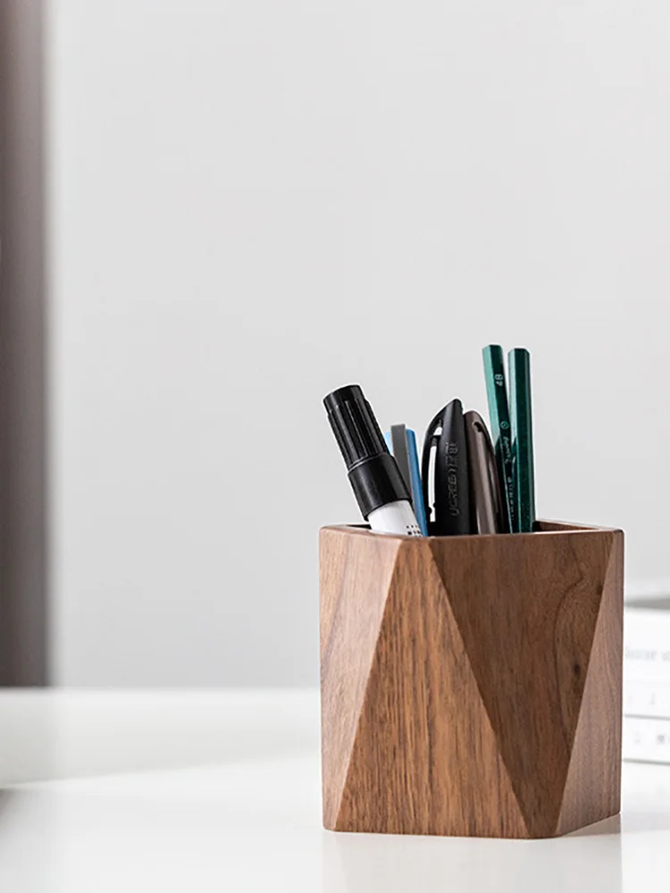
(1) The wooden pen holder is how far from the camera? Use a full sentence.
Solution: From where the picture was taken, the wooden pen holder is about 591 mm away.
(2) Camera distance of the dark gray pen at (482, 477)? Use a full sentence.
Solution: In this image, the depth of the dark gray pen at (482, 477) is roughly 627 mm.
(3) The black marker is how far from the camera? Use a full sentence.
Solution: The z-distance from the camera to the black marker is 617 mm.
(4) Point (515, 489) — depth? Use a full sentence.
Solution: Point (515, 489) appears at a camera distance of 638 mm.
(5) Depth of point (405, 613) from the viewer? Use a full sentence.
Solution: Point (405, 613) sits 595 mm from the camera.
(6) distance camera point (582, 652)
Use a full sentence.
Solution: Point (582, 652) is at a depth of 607 mm.
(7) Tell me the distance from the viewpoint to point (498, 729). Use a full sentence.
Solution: In camera coordinates, point (498, 729) has a depth of 591 mm.
